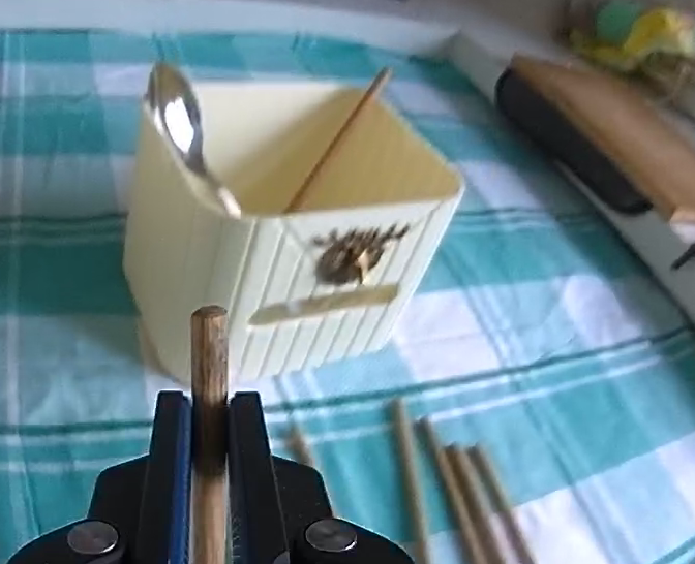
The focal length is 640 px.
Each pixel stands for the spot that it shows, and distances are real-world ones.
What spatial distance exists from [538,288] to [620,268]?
13.7 centimetres

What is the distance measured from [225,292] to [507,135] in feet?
1.78

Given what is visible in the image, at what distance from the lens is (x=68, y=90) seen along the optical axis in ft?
1.75

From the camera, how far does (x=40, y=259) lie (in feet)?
1.23

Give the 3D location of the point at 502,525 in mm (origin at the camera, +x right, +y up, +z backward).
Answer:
(95, -139, -346)

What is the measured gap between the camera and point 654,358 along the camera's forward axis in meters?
0.51

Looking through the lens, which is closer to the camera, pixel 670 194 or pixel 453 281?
pixel 453 281

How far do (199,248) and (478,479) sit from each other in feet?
0.69

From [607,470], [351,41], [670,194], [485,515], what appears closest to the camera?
[485,515]

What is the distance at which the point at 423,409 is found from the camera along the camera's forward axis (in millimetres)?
392

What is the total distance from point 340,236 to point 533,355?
225 millimetres

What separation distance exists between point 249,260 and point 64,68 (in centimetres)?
40.9

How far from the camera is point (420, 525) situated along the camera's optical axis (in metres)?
0.33

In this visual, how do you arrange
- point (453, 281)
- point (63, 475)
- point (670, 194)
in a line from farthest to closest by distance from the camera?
1. point (670, 194)
2. point (453, 281)
3. point (63, 475)

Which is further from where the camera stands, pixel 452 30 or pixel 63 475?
pixel 452 30

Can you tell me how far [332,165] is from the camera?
0.41 m

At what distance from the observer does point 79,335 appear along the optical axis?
1.130ft

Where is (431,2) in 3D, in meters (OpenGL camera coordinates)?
(0.145, 0.423, -0.916)

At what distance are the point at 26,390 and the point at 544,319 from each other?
38.0 cm

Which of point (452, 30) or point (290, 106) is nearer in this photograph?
point (290, 106)

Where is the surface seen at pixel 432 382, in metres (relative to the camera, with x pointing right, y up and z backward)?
(0.057, -0.065, -0.412)

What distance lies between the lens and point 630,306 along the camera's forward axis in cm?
55.5

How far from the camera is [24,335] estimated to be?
0.33 metres
